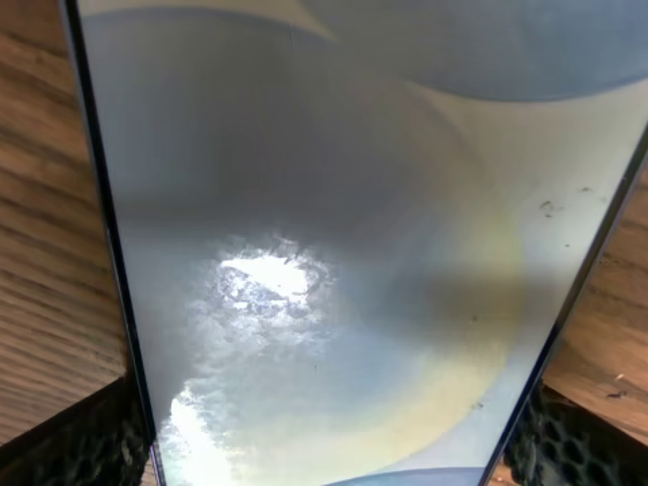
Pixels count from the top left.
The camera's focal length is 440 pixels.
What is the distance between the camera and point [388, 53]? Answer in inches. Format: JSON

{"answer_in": 2.2}

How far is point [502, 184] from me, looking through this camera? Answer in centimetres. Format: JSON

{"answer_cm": 6.6}

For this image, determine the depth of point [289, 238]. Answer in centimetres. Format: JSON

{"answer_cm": 7.0}

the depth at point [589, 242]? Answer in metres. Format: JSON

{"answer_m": 0.073}

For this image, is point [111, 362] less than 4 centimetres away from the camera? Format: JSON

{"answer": false}

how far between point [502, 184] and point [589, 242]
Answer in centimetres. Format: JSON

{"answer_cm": 2.1}

